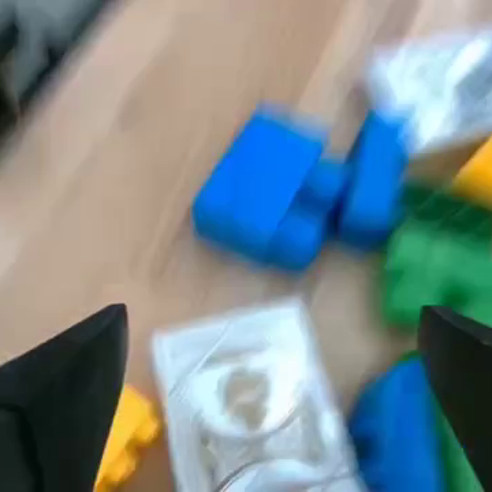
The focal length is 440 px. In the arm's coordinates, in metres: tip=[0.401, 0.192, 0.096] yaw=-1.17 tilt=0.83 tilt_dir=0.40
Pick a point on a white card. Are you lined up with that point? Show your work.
White card: at (254, 390)
Going straight down, the gripper lands at: (261, 381)
Error right in the picture ~ -0.002 m
Error up in the picture ~ -0.003 m
Picture right, in the arm's axes = (cos(yaw), sin(yaw)) = (cos(-1.17), sin(-1.17)) = (0.390, -0.921)
Picture up, in the arm's axes = (-sin(yaw), cos(yaw)) = (0.921, 0.390)
Move = error right * picture right + error up * picture up = -0.002 * (0.390, -0.921) + (-0.003) * (0.921, 0.390) = (-0.004, 0.001) m
Target = tip + move = (0.401, 0.192) + (-0.004, 0.001) = (0.397, 0.193) m
Length of the move = sqrt((-0.004)**2 + 0.001**2) = 0.004 m
Lined up (within 0.02 m)? 0.004 < 0.02, so yes
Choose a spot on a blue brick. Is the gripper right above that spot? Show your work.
Blue brick: at (267, 185)
Going straight down, the gripper lands at: (261, 381)
Error right in the picture ~ 0.003 m
Error up in the picture ~ 0.079 m
Picture right, in the arm's axes = (cos(yaw), sin(yaw)) = (cos(-1.17), sin(-1.17)) = (0.390, -0.921)
Picture up, in the arm's axes = (-sin(yaw), cos(yaw)) = (0.921, 0.390)
Move = error right * picture right + error up * picture up = 0.003 * (0.390, -0.921) + 0.079 * (0.921, 0.390) = (0.074, 0.028) m
Target = tip + move = (0.401, 0.192) + (0.074, 0.028) = (0.475, 0.220) m
Length of the move = sqrt(0.074**2 + 0.028**2) = 0.079 m
Lined up (within 0.02 m)? 0.079 >= 0.02, so no
